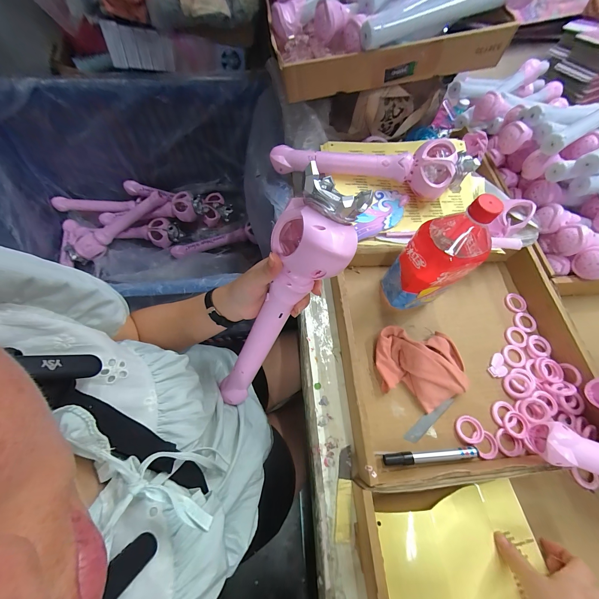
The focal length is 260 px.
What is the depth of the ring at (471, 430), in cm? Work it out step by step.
Opposite edges: (455, 431), (485, 431)
Real size parallel to the image plane ≈ 4.4 cm
Size in the image = 485 − 455 = 30 px
Distance from the camera = focal length × real size / size in the image = 260 × 4.4 / 30 = 38.1 cm
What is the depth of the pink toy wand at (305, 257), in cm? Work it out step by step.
Opposite edges: (339, 194), (226, 404)
Real size parallel to the image plane ≈ 31.2 cm
Size in the image = √((339 − 226)² + (404 − 194)²) = 238 px
Distance from the camera = focal length × real size / size in the image = 260 × 31.2 / 238 = 34.1 cm
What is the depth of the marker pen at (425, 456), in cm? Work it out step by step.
Opposite edges: (382, 460), (478, 453)
Real size parallel to the image plane ≈ 13.6 cm
Size in the image = √((478 − 382)² + (460 − 453)²) = 96 px
Distance from the camera = focal length × real size / size in the image = 260 × 13.6 / 96 = 36.8 cm
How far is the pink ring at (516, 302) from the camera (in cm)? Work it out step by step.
Opposite edges: (504, 303), (526, 303)
Real size parallel to the image plane ≈ 4.1 cm
Size in the image = 526 − 504 = 22 px
Distance from the camera = focal length × real size / size in the image = 260 × 4.1 / 22 = 48.5 cm
